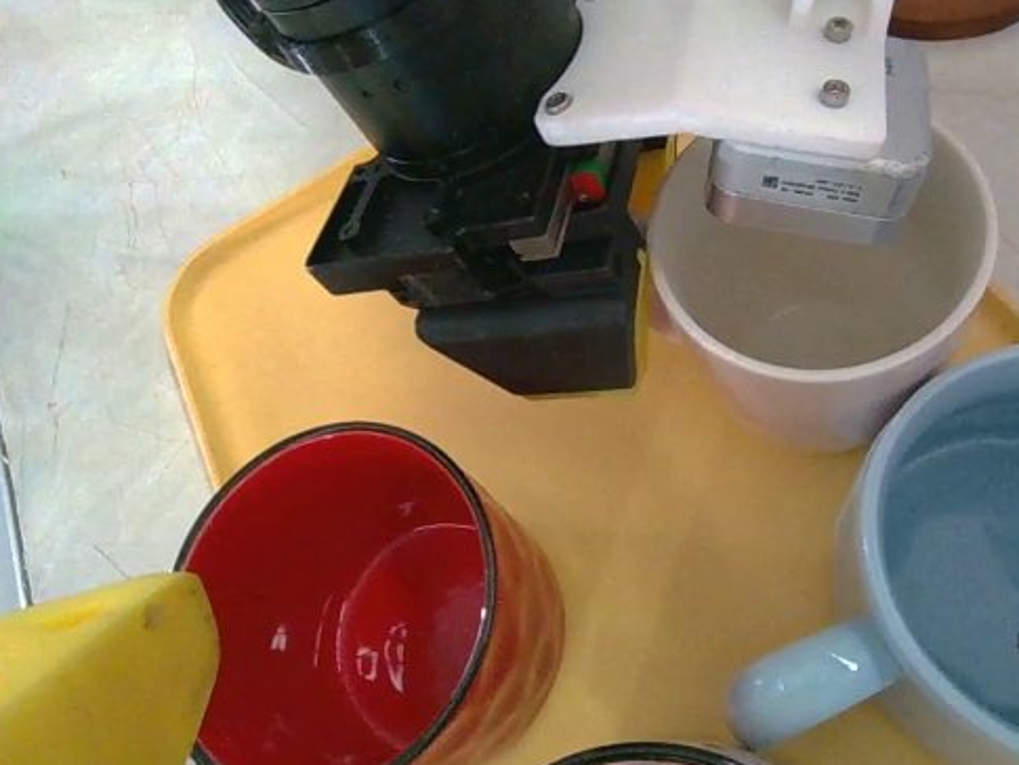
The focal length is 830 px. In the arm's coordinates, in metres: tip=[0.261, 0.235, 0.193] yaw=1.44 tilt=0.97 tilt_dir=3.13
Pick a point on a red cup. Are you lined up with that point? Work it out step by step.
Red cup: pixel (366, 604)
Going straight down, the gripper lands at: (717, 701)
Error right in the picture ≈ -0.114 m
Error up in the picture ≈ 0.029 m
Picture right, in the arm's axes = (cos(yaw), sin(yaw)) = (cos(1.44), sin(1.44)) = (0.130, 0.991)
Picture up, in the arm's axes = (-sin(yaw), cos(yaw)) = (-0.991, 0.130)
Move = error right · picture right + error up · picture up = -0.114 · (0.130, 0.991) + 0.029 · (-0.991, 0.130) = (-0.044, -0.109) m
Target = tip + move = (0.261, 0.235) + (-0.044, -0.109) = (0.217, 0.126) m
Length of the move = √((-0.044)² + (-0.109)²) = 0.118 m
Lined up (within 0.02 m)? 0.118 ≥ 0.02, so no
